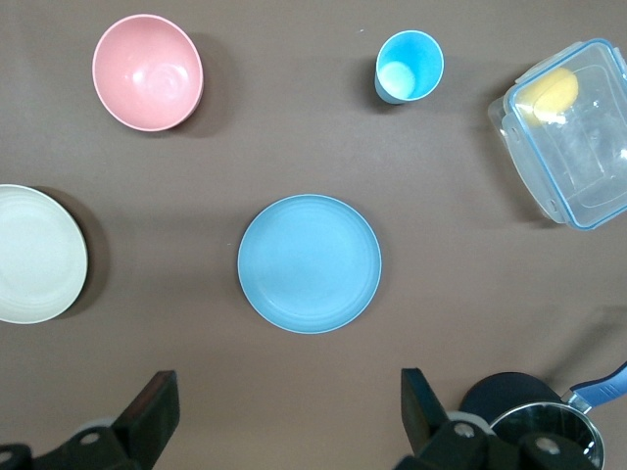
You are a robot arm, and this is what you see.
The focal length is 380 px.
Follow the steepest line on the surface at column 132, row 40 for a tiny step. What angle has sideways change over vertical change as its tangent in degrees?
47
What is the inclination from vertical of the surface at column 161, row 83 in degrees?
86
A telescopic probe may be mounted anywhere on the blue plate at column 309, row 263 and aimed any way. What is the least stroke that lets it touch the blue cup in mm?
140
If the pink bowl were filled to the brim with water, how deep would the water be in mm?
37
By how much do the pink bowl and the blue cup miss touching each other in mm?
214
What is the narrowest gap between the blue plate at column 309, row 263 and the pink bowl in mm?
159
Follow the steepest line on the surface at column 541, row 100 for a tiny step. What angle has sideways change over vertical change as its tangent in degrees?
85
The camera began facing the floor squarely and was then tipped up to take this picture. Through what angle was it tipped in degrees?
8
